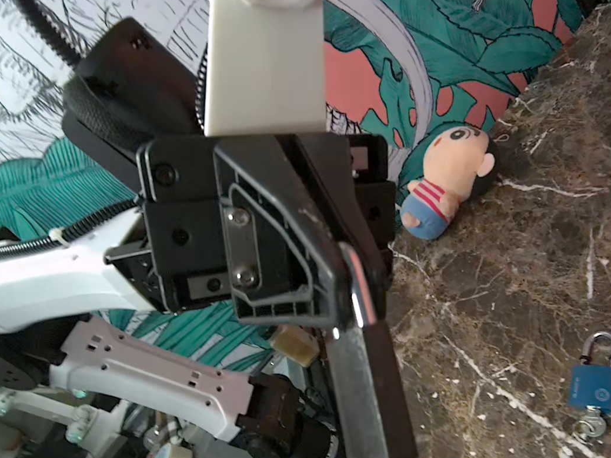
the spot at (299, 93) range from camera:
17 cm
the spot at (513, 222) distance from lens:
50 cm
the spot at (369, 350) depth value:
8 cm
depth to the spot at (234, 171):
14 cm
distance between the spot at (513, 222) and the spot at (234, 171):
47 cm
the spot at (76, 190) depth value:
68 cm
